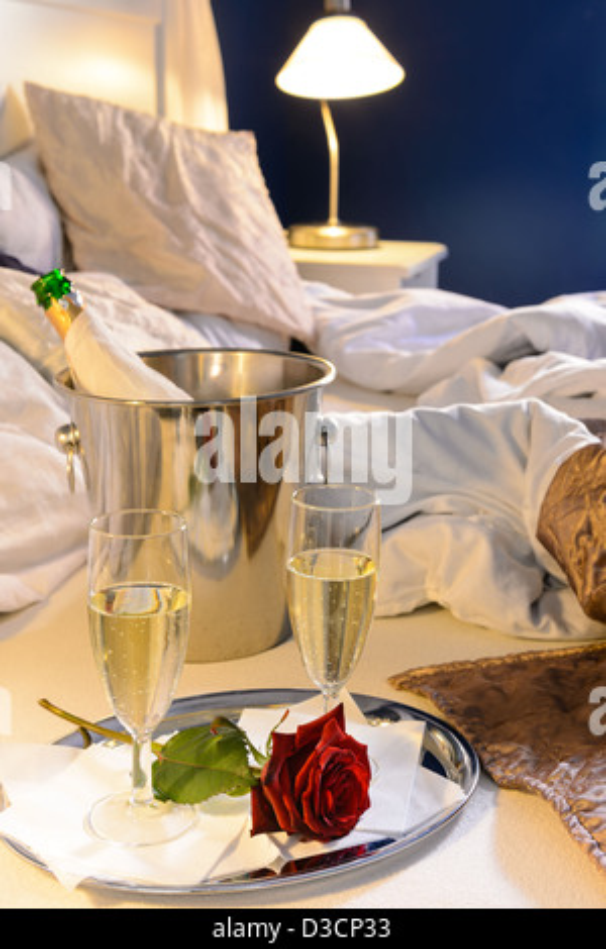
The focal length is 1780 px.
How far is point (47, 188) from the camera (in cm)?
220.5
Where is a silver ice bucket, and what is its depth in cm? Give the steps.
Location: (211, 475)
Endpoints: (182, 350), (251, 653)
Span in the image = sqrt((251 - 182)^2 + (653 - 350)^2) = 311 px
Actual span: about 22.4 cm
Depth = focal length * actual span / span in the image = 1780 * 22.4 / 311 = 128.2 cm
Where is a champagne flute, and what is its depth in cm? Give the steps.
Location: (140, 655)
Endpoints: (136, 509), (140, 845)
Span in the image = sqrt((140 - 136)^2 + (845 - 509)^2) = 336 px
Actual span: about 19.6 cm
Depth = focal length * actual span / span in the image = 1780 * 19.6 / 336 = 103.8 cm
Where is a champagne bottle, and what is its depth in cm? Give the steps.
Location: (97, 348)
Endpoints: (33, 283), (152, 400)
Span in the image = sqrt((152 - 33)^2 + (400 - 283)^2) = 167 px
Actual span: about 12.4 cm
Depth = focal length * actual span / span in the image = 1780 * 12.4 / 167 = 132.2 cm
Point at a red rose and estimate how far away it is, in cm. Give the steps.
Location: (314, 782)
Endpoints: (269, 832), (344, 717)
Span in the image = sqrt((344 - 269)^2 + (832 - 717)^2) = 137 px
Actual span: about 7.9 cm
Depth = focal length * actual span / span in the image = 1780 * 7.9 / 137 = 102.6 cm
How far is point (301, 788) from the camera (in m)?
1.021
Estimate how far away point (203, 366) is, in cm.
143.7
